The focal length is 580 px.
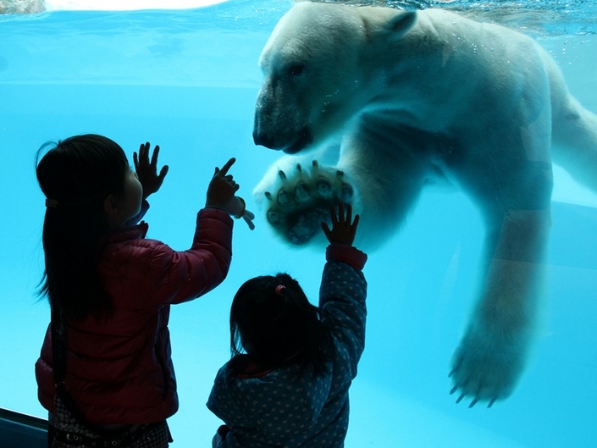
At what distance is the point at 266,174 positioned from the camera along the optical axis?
2022 mm

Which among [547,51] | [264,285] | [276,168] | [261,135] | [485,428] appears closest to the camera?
[264,285]

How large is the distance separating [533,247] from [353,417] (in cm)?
171

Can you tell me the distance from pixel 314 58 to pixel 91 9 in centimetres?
267

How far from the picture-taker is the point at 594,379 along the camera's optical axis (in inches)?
107

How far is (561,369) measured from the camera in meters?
2.71

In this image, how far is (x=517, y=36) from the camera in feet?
6.66

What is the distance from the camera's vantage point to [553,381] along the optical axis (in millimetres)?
2668

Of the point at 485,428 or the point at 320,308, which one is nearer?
the point at 320,308

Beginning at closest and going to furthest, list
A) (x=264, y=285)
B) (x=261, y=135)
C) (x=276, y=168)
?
(x=264, y=285)
(x=261, y=135)
(x=276, y=168)

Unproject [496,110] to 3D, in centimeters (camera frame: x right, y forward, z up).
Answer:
(61, 179, 35)

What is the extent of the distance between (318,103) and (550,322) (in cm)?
98

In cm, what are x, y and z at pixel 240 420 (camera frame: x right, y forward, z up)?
(-11, 106, -36)

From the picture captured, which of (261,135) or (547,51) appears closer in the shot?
(261,135)

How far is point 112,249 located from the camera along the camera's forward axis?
1107mm

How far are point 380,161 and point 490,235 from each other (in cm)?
43

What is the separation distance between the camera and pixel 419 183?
2.04 meters

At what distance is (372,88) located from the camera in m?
1.83

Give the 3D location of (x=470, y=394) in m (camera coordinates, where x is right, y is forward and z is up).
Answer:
(0.52, 1.77, -0.52)

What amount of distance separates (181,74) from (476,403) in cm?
661

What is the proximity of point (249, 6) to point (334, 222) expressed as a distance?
185cm

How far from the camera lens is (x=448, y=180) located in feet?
6.76

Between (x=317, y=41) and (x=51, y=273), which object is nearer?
(x=51, y=273)
